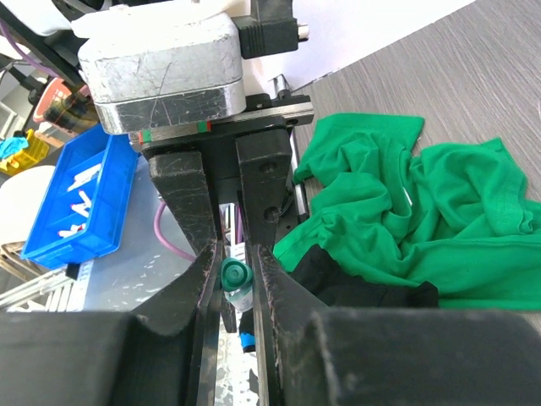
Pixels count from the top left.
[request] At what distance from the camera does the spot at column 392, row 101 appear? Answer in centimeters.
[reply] 55.8 cm
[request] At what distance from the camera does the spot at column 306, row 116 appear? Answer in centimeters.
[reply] 15.9 cm
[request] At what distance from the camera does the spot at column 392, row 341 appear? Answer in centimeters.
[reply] 3.4 cm
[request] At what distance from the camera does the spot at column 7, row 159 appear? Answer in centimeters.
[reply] 296.3 cm
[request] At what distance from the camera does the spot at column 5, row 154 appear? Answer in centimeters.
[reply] 303.4 cm
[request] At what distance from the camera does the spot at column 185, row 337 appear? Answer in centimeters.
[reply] 5.1 cm
